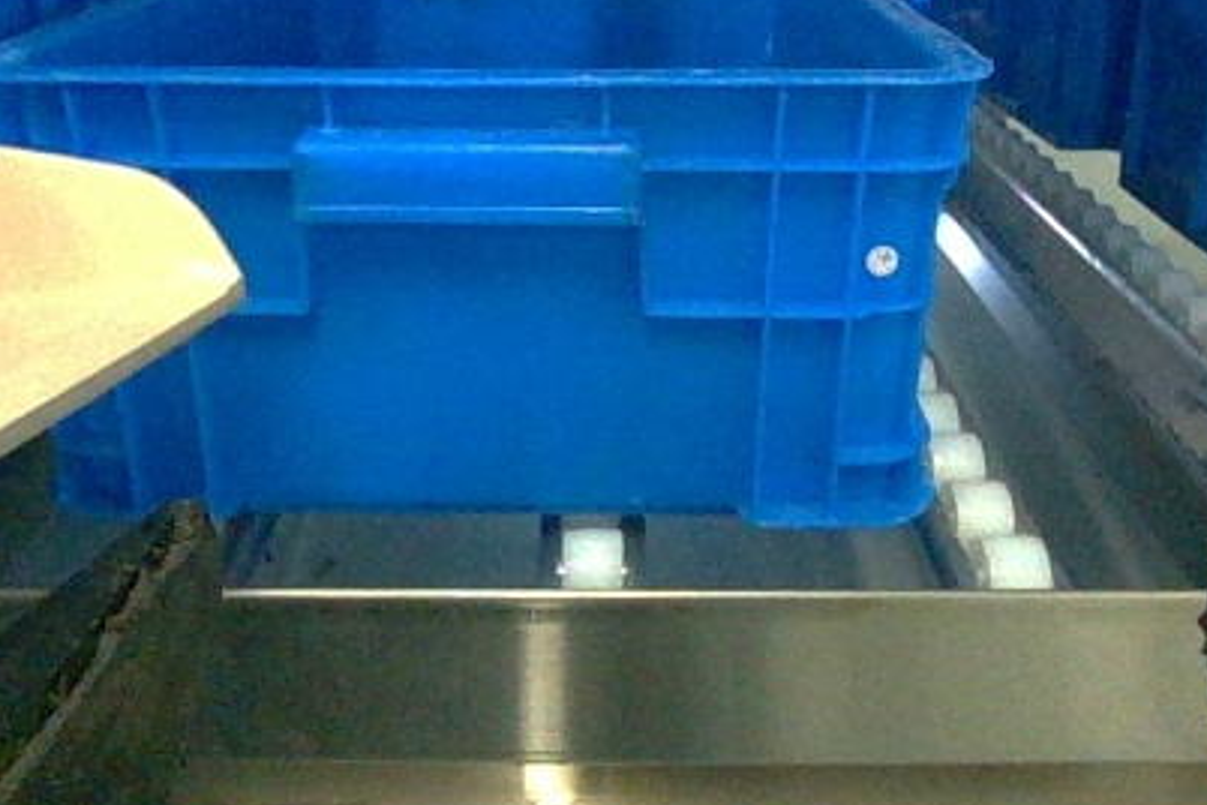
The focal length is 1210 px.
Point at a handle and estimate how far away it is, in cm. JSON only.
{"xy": [355, 175], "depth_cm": 36.0}
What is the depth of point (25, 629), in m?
0.081
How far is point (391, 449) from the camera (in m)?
0.414
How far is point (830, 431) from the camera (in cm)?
40.9
